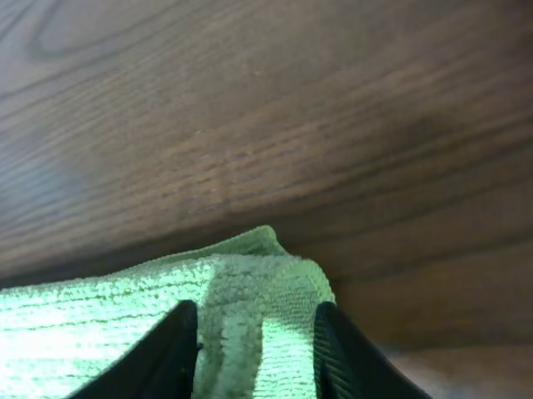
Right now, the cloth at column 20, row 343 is 13.1 cm from the gripper tips.
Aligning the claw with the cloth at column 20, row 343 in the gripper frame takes 10.7 cm left and 5.7 cm down.
